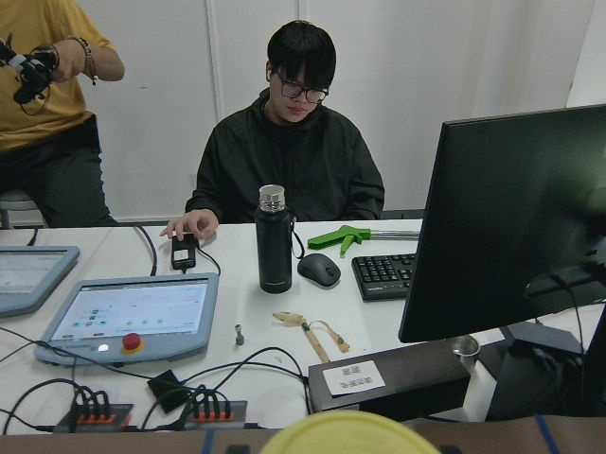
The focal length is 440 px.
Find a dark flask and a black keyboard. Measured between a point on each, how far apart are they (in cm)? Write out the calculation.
Dark flask: at (272, 217), depth ~ 82.5 cm
Black keyboard: at (383, 276), depth ~ 92.2 cm
Difference in the image plane ~ 26.0 cm
Depth difference = 92.2 - 82.5 = 9.7 cm
Distance = sqrt(difference in the image plane**2 + depth difference**2) = sqrt(26.0**2 + 9.7**2) = 27.8 cm
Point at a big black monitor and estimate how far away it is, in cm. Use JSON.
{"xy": [512, 250], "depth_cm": 56.3}
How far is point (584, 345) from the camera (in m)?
0.79
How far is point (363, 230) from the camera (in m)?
1.11
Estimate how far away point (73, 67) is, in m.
1.09
